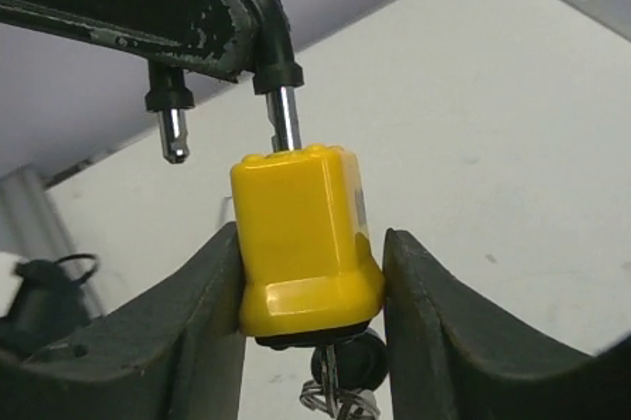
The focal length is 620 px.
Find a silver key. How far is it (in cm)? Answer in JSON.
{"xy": [357, 413], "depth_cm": 12.7}
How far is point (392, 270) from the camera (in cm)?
12.5
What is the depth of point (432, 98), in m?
0.756
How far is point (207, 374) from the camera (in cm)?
8.9
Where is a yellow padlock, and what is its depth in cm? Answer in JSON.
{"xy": [314, 277], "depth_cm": 11.8}
